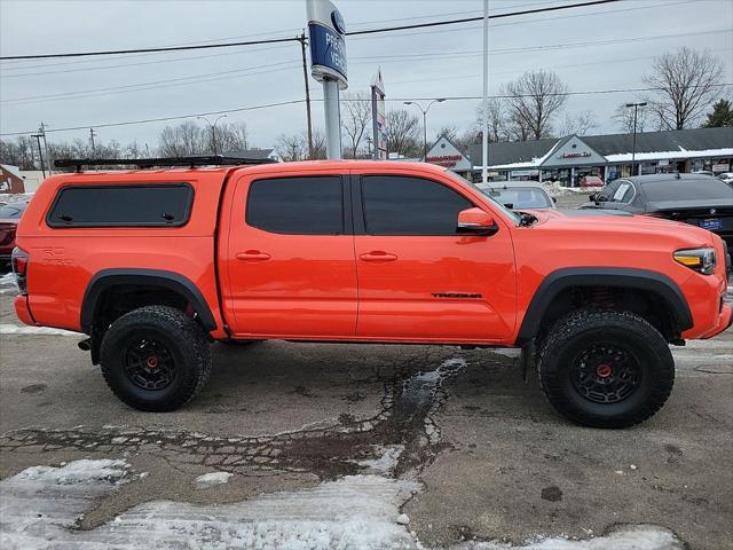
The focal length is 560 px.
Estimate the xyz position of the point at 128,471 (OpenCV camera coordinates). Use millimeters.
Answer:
(-1521, 1257, 3574)

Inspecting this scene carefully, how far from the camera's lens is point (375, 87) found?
431 inches

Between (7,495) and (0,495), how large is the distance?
0.14 feet

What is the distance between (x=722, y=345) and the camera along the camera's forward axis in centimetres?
586

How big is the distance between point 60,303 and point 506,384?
3.80 metres

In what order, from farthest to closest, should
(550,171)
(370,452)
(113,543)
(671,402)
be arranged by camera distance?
(550,171)
(671,402)
(370,452)
(113,543)

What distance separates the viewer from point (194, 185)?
442 cm

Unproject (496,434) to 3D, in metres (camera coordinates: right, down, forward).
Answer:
(0.92, 1.13, 3.94)

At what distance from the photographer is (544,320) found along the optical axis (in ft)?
13.9

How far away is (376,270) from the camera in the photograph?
4070mm

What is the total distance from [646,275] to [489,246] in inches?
41.1

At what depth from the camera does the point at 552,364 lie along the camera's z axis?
3.89 meters

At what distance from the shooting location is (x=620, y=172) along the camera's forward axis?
6172 centimetres

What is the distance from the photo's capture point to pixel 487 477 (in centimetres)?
336

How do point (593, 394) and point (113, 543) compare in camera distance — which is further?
point (593, 394)

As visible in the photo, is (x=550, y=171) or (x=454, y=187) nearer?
(x=454, y=187)

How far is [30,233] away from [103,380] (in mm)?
1656

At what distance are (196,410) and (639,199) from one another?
7.20 metres

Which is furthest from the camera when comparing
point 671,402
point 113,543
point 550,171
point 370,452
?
point 550,171

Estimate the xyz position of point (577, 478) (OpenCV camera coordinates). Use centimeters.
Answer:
(126, 121, 333)

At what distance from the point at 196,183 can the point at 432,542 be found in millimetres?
3118

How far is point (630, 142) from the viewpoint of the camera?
6156cm

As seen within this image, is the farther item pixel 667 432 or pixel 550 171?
pixel 550 171
